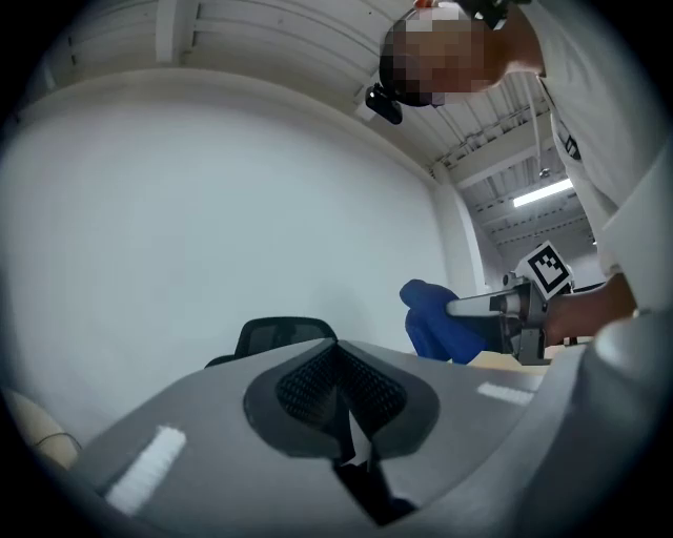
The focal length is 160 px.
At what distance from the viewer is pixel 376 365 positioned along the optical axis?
0.245 ft

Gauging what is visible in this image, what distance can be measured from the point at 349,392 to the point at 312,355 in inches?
1.65

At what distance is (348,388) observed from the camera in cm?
9.4

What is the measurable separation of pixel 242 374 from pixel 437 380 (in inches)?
3.52

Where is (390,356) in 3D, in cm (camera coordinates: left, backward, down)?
(-3.0, -8.2, 5.2)

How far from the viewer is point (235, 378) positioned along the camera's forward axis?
5.6 cm

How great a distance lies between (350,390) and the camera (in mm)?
91

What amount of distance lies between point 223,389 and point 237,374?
0.011 metres

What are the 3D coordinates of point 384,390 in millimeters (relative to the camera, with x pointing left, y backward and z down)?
(-23, -64, 60)

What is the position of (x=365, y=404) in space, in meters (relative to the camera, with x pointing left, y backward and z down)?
(-0.016, -0.076, 0.081)

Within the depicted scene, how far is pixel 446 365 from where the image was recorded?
64 mm

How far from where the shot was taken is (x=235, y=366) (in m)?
0.066

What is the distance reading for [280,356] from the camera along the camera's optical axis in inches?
3.17

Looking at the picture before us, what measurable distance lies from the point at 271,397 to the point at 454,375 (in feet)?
0.260

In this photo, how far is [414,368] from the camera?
0.220ft

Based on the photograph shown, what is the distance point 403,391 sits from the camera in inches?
2.11
